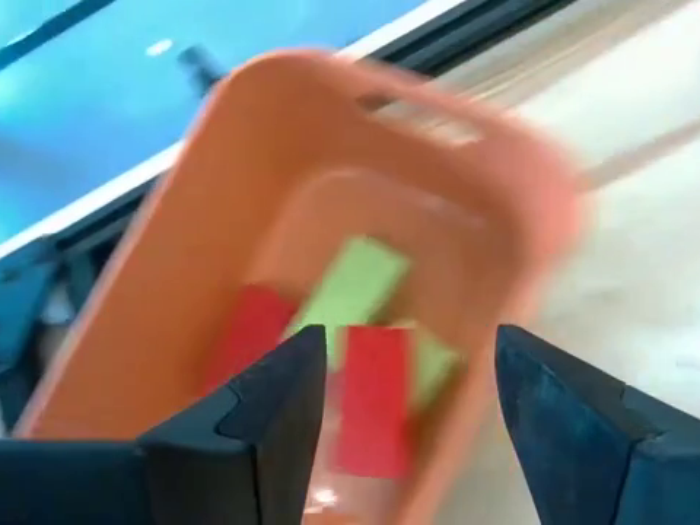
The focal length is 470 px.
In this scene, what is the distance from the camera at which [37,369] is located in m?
0.255

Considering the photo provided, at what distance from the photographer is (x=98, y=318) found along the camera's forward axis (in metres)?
0.190

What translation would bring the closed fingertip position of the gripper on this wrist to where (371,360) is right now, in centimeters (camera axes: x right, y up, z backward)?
(-0.6, -2.1, -8.7)

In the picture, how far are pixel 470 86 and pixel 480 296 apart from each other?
0.114 metres

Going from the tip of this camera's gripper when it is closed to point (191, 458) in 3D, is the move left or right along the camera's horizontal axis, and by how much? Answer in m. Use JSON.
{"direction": "left", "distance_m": 0.030}

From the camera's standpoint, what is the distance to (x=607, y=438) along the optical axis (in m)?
0.063

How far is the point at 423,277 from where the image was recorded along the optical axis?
234mm

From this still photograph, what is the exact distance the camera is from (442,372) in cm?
21.5

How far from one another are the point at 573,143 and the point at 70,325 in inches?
10.85

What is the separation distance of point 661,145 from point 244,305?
221 mm

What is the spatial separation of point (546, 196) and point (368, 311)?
0.310 feet

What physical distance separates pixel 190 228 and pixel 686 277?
0.725 ft

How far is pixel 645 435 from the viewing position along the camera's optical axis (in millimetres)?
58

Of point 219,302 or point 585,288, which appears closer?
point 585,288

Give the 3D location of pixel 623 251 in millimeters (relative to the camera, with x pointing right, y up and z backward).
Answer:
(129, 5, -216)

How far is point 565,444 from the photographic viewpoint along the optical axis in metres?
0.073

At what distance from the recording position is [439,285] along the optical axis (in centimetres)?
23.1

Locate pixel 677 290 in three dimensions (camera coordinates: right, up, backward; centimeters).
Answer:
(14.9, -1.3, -20.6)

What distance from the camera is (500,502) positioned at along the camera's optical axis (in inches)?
8.16

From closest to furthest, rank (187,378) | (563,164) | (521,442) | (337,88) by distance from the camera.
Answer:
1. (521,442)
2. (563,164)
3. (337,88)
4. (187,378)

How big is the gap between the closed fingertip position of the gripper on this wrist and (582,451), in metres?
0.045

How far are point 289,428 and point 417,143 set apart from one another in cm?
15.3

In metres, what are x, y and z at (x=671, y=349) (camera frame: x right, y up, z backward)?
(0.143, -0.039, -0.202)

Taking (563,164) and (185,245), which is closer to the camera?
(563,164)

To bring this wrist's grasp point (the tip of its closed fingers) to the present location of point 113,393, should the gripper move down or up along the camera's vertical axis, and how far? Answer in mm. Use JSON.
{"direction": "down", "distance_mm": 35}

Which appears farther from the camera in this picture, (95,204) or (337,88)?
(95,204)

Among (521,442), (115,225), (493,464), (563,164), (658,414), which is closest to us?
(658,414)
